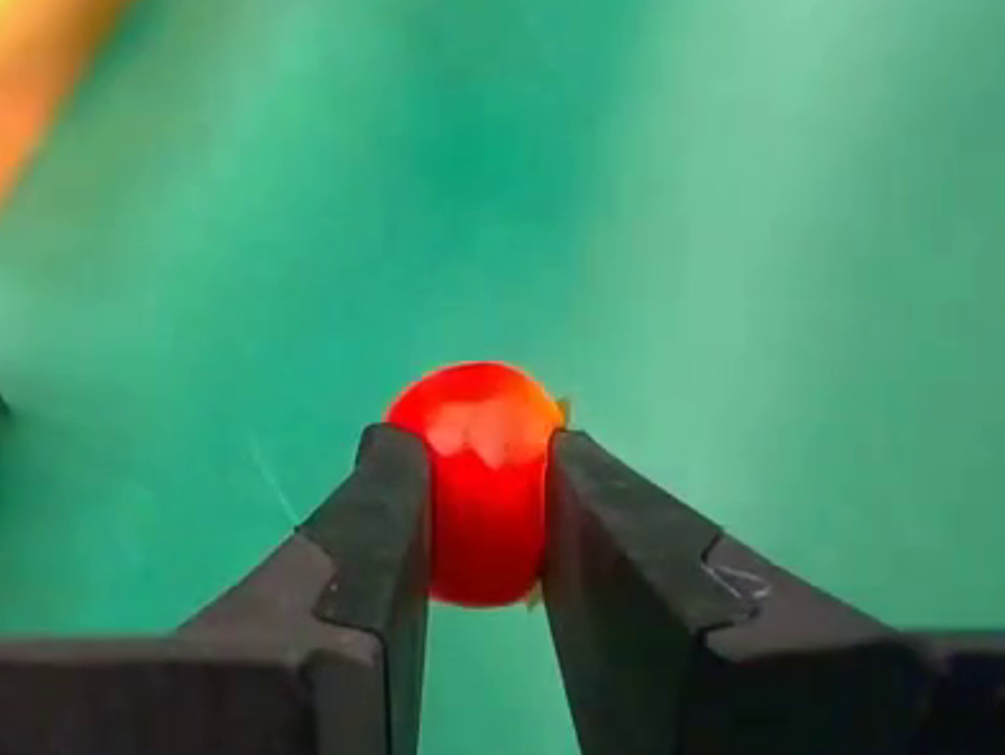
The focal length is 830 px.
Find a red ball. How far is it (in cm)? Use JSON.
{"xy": [484, 413], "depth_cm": 10.0}
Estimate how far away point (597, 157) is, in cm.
36.9
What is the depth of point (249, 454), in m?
0.334
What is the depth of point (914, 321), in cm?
32.3
